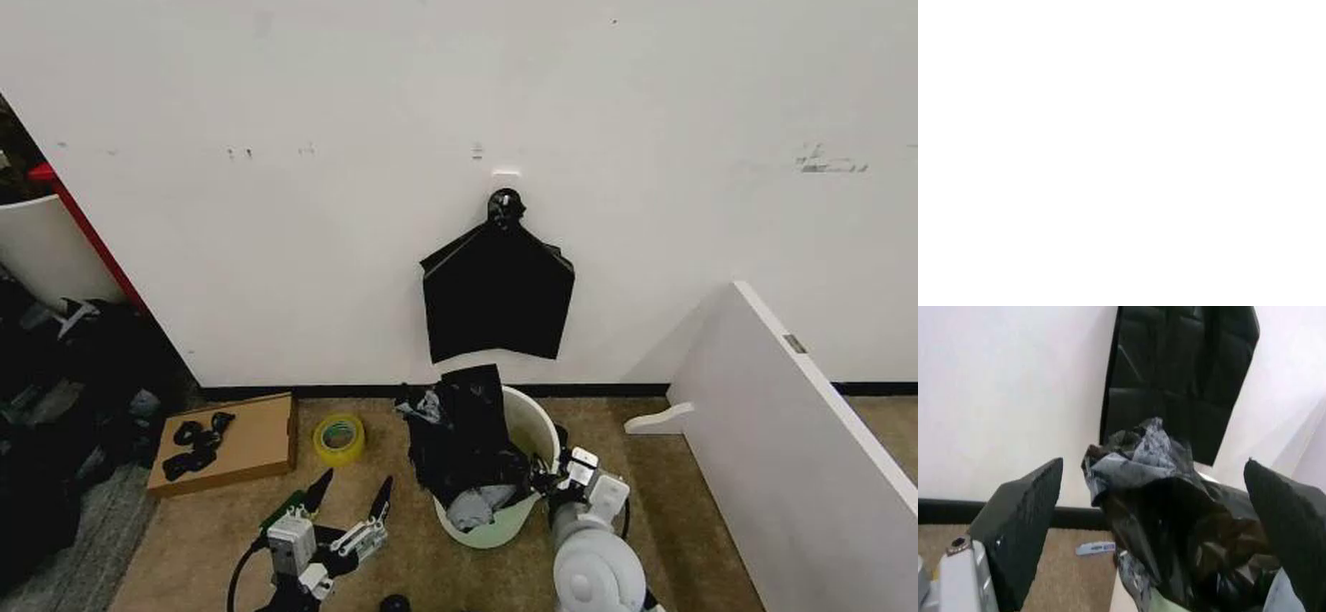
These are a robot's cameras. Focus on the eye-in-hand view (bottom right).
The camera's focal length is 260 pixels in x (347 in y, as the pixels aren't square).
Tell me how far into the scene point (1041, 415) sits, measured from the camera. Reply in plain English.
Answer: Somewhere near 544 mm.
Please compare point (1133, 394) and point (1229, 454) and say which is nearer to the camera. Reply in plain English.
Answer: The closer one is point (1133, 394).
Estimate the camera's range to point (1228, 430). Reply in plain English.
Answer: About 673 mm from the camera.
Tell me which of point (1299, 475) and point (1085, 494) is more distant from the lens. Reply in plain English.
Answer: I think point (1299, 475).
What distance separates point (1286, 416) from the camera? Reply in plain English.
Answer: The depth is 695 mm.
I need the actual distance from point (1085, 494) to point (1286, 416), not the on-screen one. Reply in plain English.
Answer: Close to 575 mm.
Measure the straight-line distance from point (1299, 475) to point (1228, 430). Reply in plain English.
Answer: Roughly 291 mm.
